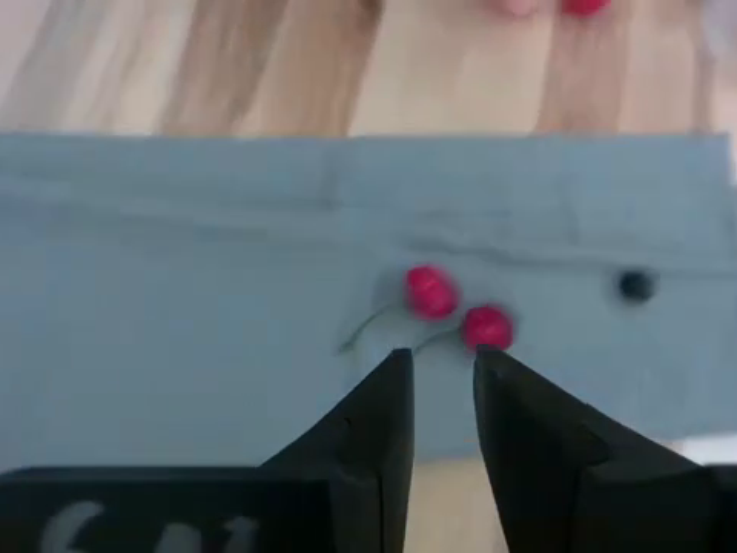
distance from camera to pixel [644, 344]: 9 inches
d_depth(pixel [602, 36], pixel [17, 294]): 3 inches
camera range to pixel [535, 45]: 10 inches
Euclidean pixel [535, 45]–the small dark berry at [637, 284]: 5 inches
farther from camera (the small dark berry at [637, 284] vs pixel [131, 424]): the small dark berry at [637, 284]
pixel [363, 235] depth estimate: 8 inches
